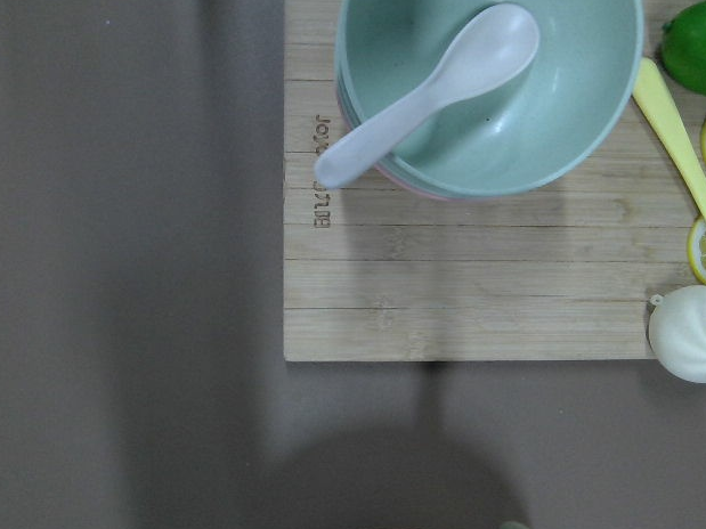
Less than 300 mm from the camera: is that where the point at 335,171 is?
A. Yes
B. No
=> A.
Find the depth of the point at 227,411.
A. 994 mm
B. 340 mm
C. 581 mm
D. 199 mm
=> B.
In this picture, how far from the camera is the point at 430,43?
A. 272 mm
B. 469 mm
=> A.
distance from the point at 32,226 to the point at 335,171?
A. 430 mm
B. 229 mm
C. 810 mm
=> B.
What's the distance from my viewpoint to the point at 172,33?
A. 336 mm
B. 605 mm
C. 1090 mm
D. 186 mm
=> A.
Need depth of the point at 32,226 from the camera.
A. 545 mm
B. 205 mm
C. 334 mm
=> C.
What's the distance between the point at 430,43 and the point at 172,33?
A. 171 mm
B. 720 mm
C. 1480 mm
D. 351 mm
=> A.
